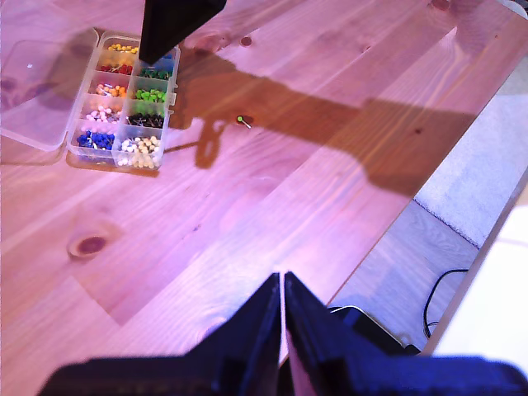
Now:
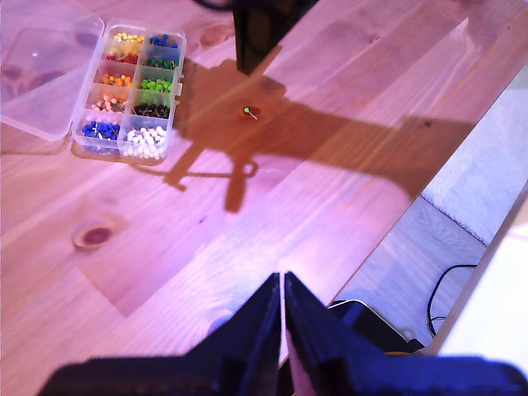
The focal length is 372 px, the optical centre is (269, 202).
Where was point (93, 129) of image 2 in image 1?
[88, 139]
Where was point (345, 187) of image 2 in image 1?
[338, 193]
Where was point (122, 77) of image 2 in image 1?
[117, 88]
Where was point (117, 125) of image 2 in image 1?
[112, 135]
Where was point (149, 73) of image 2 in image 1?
[143, 84]
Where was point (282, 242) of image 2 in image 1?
[276, 248]
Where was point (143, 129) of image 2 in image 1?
[137, 139]
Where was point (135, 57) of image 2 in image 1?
[129, 68]
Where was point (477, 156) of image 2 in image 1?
[470, 161]
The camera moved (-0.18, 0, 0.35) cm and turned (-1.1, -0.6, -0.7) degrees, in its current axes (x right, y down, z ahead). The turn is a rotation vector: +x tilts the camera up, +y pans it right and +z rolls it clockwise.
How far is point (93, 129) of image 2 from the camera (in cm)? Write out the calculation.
Match in image 1: (88, 139)
Lens distortion: small
Without the rotation = (88, 139) rotated by (1.1, 0.6, 0.7) degrees = (93, 130)
Parallax in y = 130 − 129 = 1 px, too small to triangulate
Depth ≈ 26.7 cm
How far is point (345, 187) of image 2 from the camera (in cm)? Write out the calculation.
Match in image 1: (338, 193)
Lens distortion: small
Without the rotation = (338, 193) rotated by (1.1, 0.6, 0.7) degrees = (342, 187)
Parallax in x = 342 − 345 = -3 px, too small to triangulate
Depth ≈ 29.7 cm
